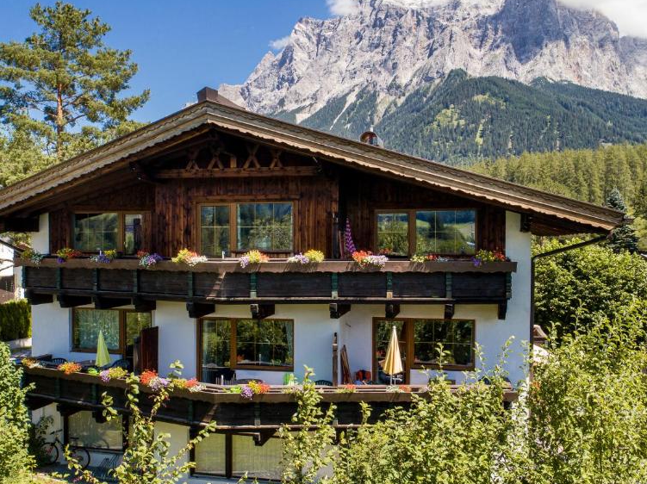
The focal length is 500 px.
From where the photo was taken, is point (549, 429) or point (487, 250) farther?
point (487, 250)

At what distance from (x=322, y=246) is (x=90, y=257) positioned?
6727 millimetres

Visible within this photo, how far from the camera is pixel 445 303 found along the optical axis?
12.5 m

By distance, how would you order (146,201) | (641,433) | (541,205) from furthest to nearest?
1. (146,201)
2. (541,205)
3. (641,433)

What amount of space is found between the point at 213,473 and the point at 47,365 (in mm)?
5659

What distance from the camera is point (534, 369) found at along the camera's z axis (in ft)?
23.1

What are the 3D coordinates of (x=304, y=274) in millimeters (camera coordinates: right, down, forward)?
(-474, 798, 12224)

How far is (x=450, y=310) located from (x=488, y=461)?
6.96 m

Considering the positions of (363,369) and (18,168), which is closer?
(363,369)

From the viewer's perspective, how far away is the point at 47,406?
15543mm

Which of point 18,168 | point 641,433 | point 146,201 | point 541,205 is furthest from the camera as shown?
point 18,168

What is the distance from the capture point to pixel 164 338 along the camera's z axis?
13.8 m

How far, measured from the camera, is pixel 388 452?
5.84 meters

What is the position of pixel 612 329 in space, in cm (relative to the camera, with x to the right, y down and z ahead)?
(381, 117, 678)

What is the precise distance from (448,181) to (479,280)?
8.22 ft

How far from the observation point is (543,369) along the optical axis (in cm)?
681

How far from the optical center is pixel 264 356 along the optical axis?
13.4m

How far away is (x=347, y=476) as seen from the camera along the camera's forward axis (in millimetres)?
5881

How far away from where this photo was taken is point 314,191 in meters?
13.1

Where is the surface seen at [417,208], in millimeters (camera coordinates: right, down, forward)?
(2449, -859, 13287)

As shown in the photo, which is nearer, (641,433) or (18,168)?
(641,433)

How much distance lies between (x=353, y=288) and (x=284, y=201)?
3.00 m

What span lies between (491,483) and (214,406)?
25.0ft
